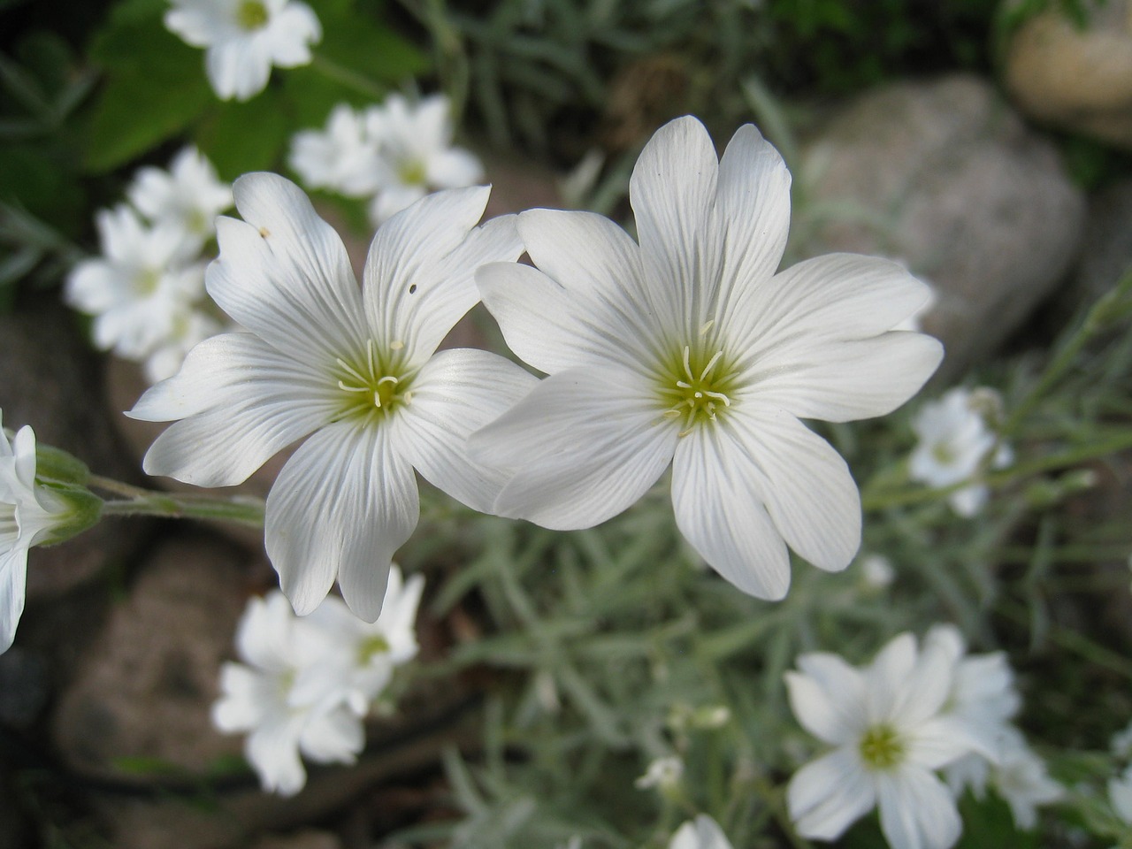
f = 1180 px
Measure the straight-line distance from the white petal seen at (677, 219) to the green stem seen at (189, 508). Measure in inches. 1.3 in
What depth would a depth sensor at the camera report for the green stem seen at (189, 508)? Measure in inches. 2.8 in
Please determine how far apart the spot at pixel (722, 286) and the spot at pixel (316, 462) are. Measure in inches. 1.0 in
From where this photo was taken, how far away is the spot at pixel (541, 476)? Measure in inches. 2.5 in
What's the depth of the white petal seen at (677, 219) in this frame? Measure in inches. 2.7 in
